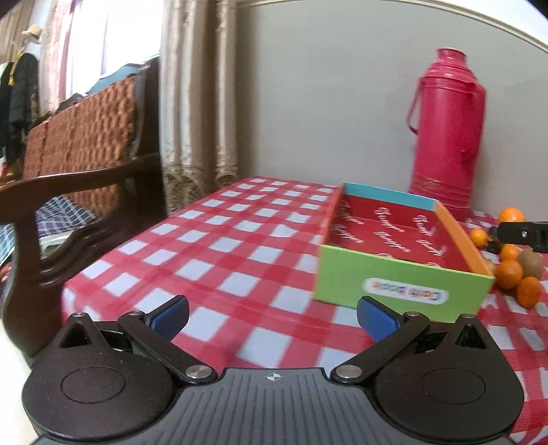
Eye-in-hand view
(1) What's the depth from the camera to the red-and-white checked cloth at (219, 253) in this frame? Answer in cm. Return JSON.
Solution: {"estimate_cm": 30.3}
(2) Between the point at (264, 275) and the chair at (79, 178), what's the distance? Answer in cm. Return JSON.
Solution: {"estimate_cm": 49.0}
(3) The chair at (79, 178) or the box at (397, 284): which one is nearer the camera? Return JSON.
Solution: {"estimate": "box"}
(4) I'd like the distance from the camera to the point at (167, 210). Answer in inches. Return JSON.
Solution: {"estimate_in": 27.0}
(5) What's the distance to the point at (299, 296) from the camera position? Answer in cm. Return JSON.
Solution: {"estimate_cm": 23.8}
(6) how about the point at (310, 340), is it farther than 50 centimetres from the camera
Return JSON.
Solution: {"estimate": false}
